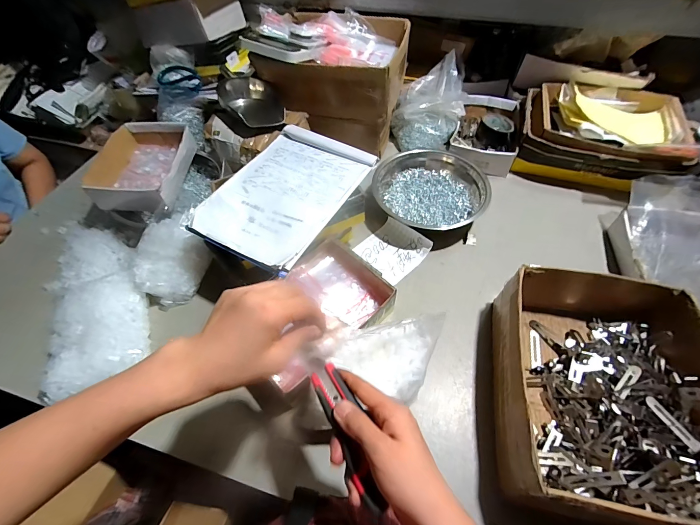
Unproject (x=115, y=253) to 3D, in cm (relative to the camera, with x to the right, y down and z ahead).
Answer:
(-50.7, -1.9, 70.2)

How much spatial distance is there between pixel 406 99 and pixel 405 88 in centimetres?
2.6

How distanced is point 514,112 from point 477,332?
654mm

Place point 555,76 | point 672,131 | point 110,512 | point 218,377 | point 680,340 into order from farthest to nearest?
point 555,76
point 672,131
point 110,512
point 680,340
point 218,377

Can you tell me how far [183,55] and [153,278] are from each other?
0.619 m

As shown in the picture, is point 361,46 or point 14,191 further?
point 14,191

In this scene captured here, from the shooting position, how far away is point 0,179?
848 millimetres

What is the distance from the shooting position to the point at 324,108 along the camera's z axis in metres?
0.774

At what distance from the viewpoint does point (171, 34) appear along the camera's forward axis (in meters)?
0.830

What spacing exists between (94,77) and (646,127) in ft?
5.315

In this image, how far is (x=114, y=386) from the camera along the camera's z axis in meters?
0.254

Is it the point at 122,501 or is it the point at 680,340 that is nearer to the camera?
the point at 680,340

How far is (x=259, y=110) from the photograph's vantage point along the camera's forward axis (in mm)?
767

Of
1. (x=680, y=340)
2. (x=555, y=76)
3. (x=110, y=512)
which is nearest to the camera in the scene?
(x=680, y=340)

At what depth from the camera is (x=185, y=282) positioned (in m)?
0.624

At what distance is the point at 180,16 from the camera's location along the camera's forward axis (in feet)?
2.622

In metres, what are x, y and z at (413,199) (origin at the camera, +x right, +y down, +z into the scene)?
(0.149, -0.148, 0.755)

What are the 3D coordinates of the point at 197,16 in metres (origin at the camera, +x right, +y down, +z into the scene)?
(-0.356, -0.575, 0.757)

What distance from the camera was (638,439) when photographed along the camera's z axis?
0.436 meters

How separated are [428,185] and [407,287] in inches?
11.27

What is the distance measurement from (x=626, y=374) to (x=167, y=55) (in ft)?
3.912

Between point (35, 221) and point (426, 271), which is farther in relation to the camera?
point (35, 221)

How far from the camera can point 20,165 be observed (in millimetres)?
916
